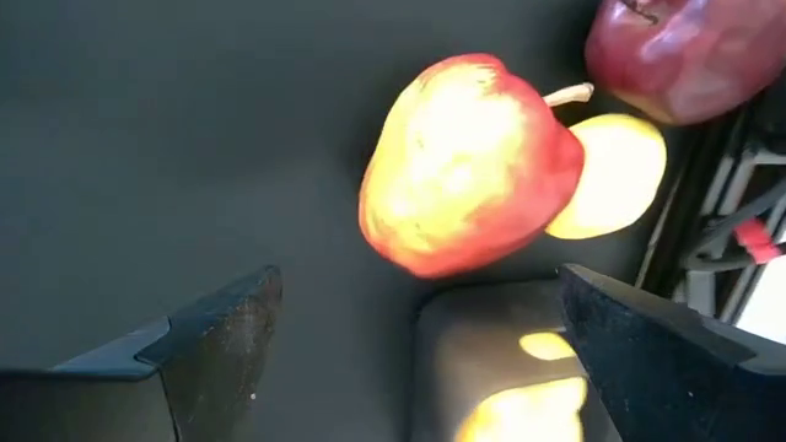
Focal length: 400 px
If columns are counted from the image's left edge, is the red-yellow fruit @ (473, 166)'s column number minus the lemon's negative or positive?
Negative
Would a robot be mistaken if it reported that the red-yellow fruit @ (473, 166) appears left of the lemon in the camera image?
No
Were the photo printed and hung upside down on a wall, which of the dark-red fruit @ (688, 49) or the lemon would be seen nearer the ceiling?
The lemon
